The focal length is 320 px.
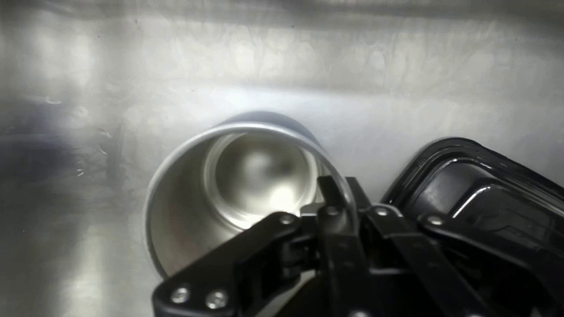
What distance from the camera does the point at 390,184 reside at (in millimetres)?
245

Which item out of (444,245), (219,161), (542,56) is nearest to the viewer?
(444,245)

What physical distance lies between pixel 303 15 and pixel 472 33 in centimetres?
11.8

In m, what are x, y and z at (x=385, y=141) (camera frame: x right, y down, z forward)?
(0.076, -0.014, 0.238)

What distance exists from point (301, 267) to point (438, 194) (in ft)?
0.45

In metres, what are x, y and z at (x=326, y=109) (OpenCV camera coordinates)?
(0.032, -0.037, 0.234)

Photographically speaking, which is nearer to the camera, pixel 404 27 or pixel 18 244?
pixel 404 27

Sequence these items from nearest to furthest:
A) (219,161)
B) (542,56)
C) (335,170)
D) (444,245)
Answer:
1. (444,245)
2. (335,170)
3. (219,161)
4. (542,56)

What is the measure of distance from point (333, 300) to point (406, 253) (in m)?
0.03

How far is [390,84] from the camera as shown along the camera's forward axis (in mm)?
231

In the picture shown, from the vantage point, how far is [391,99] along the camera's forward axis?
0.23 m

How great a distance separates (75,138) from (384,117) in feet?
0.74

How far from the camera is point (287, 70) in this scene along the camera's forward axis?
228 mm

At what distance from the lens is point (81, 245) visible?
0.25 m

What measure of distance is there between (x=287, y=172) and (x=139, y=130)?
11.3cm

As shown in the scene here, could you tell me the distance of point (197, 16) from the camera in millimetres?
220

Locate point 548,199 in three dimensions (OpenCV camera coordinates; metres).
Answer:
(0.173, 0.026, 0.211)

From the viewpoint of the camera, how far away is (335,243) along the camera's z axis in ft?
0.33

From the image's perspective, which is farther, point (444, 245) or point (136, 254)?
point (136, 254)

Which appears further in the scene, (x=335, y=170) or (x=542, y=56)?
(x=542, y=56)

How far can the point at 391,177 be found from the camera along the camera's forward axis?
0.24m

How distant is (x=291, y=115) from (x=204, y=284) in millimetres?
163

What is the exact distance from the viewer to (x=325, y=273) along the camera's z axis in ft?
0.29
